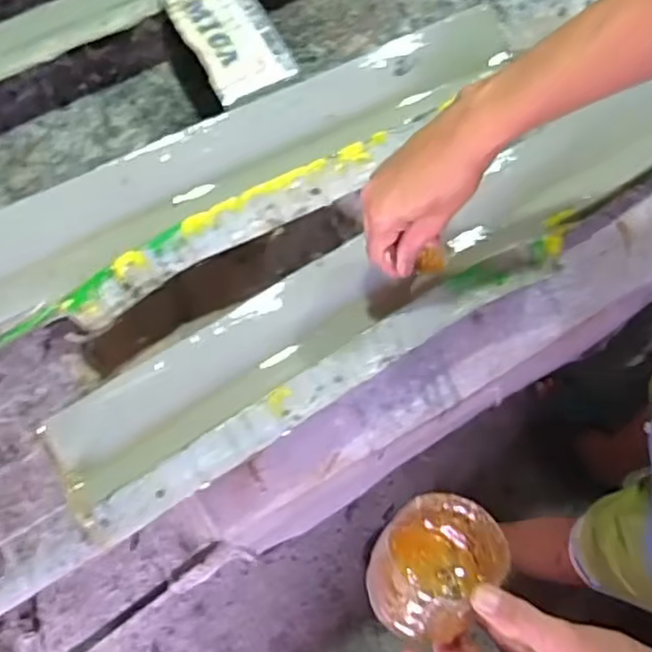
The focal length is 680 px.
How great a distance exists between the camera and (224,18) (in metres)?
0.63

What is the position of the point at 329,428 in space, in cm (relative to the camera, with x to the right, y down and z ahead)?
(0.3, 9.7, 64.0)

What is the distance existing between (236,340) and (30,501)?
22.6 centimetres

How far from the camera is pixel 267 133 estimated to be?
607mm

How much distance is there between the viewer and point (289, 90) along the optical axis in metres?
0.61

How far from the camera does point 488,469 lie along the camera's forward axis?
1356mm

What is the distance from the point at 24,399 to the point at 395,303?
0.35 metres

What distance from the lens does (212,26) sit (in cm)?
62.4

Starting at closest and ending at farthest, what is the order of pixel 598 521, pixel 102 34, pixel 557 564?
pixel 102 34 → pixel 598 521 → pixel 557 564

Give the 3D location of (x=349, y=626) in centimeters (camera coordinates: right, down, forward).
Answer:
(4.5, 57.3, 129.3)

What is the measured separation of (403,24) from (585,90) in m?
0.39

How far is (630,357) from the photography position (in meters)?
0.96

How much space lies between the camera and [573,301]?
0.70 metres

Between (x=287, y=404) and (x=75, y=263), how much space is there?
0.21m

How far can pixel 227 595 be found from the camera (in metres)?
1.30

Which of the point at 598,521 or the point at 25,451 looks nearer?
the point at 25,451

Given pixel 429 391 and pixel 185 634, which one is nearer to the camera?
pixel 429 391

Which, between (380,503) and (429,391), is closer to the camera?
(429,391)

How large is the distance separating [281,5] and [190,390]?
471 mm

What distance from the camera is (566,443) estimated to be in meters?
1.34

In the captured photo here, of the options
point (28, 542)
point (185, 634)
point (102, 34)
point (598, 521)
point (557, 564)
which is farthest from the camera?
point (185, 634)

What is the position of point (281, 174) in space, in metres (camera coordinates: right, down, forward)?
(-0.039, -0.134, 0.600)

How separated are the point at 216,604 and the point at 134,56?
3.250 feet
